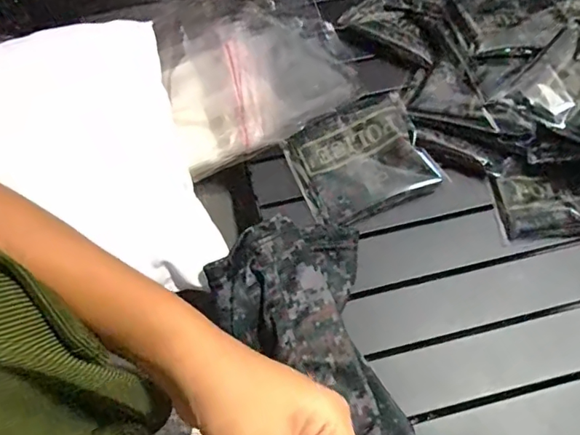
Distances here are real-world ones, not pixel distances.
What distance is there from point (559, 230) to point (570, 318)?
85 mm

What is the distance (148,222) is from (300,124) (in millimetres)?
283

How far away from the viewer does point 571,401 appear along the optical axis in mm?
395

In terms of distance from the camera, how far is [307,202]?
1.617 feet

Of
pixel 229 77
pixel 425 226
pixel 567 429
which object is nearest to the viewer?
pixel 567 429

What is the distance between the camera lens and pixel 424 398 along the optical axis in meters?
0.407

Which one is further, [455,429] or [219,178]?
[219,178]

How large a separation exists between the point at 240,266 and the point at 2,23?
460 mm

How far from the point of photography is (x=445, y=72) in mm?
536

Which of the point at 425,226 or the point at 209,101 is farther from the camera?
the point at 209,101

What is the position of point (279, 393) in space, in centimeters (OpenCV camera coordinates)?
(-0.5, 8.2, 22.6)

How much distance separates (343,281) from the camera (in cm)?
44.9

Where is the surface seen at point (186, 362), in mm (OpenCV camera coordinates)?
(-48, 67, 225)

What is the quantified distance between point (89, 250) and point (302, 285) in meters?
0.215

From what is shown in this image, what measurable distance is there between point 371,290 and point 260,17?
36.6 cm

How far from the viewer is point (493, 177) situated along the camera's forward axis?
48.4 cm

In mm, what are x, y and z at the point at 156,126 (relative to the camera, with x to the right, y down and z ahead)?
(-165, -113, 601)

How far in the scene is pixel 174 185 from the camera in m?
0.655

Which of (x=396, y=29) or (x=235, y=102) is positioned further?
(x=396, y=29)

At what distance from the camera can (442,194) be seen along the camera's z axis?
1.658 ft

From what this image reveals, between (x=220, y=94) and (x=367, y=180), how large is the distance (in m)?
0.189

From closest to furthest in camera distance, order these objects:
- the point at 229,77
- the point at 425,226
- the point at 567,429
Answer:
the point at 567,429 → the point at 425,226 → the point at 229,77

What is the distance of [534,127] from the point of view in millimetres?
459
